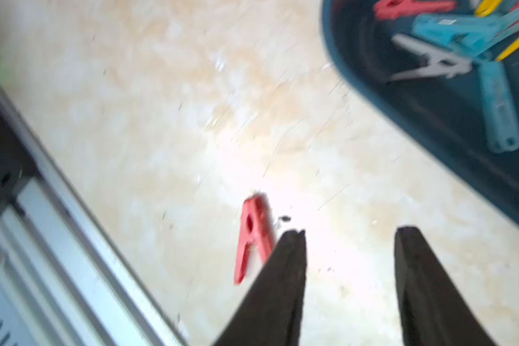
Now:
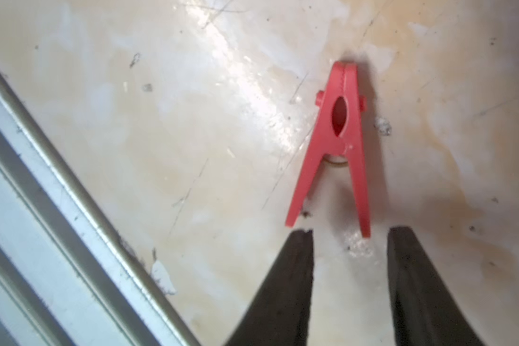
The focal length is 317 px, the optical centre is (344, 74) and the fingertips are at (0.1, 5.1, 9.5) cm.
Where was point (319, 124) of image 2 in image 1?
[242, 230]
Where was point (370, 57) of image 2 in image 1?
[263, 191]
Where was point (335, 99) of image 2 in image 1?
[247, 216]
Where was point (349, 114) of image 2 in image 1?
[252, 222]
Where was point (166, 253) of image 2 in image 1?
[184, 315]
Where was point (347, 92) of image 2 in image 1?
[252, 211]
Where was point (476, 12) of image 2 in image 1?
[307, 160]
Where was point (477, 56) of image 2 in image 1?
[312, 180]
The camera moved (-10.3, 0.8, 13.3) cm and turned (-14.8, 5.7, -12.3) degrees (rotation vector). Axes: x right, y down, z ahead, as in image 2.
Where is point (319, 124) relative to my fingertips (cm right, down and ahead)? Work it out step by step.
Same point in image 1: (242, 230)
Lens distortion: small
Corrected for the turn = (242, 230) rotated by (14.8, -5.7, 12.3) degrees = (194, 116)
Disparity in x = 194 - 319 = -125 px
Pixels from centre = 194 - 344 = -150 px
Depth = (focal length * move right - pixels from centre * move ahead) / disparity = (317 * (-10.3) - (-150) * 13.3) / (-125) = (-3265.1 - (-1995)) / (-125) = -1270.1 / (-125) = 10.2 cm
Right of the camera = (x - centre x) * depth / focal length = (319 - 344) * 10.2 / 317 = -0.8 cm
Down from the camera = (y - centre y) * depth / focal length = (124 - 74) * 10.2 / 317 = 1.6 cm
Offset = (right, down, depth) - fingertips = (-0.8, 1.6, 10.2) - (0.1, 5.1, 9.5) = (-0.9, -3.5, 0.7) cm
Between the fingers? no
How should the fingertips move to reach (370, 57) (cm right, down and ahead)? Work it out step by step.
Same point in image 1: (263, 191)
Lens distortion: small
Corrected for the turn = (263, 191) rotated by (14.8, -5.7, 12.3) degrees = (219, 85)
Disparity in x = 219 - 370 = -151 px
Pixels from centre = 219 - 344 = -125 px
Depth = (focal length * move right - pixels from centre * move ahead) / disparity = (317 * (-10.3) - (-125) * 13.3) / (-151) = (-3265.1 - (-1662.5)) / (-151) = -1602.6 / (-151) = 10.6 cm
Right of the camera = (x - centre x) * depth / focal length = (370 - 344) * 10.6 / 317 = 0.9 cm
Down from the camera = (y - centre y) * depth / focal length = (57 - 74) * 10.6 / 317 = -0.6 cm
Offset = (right, down, depth) - fingertips = (0.9, -0.6, 10.6) - (0.1, 5.1, 9.5) = (0.8, -5.7, 1.1) cm
Between the fingers? no
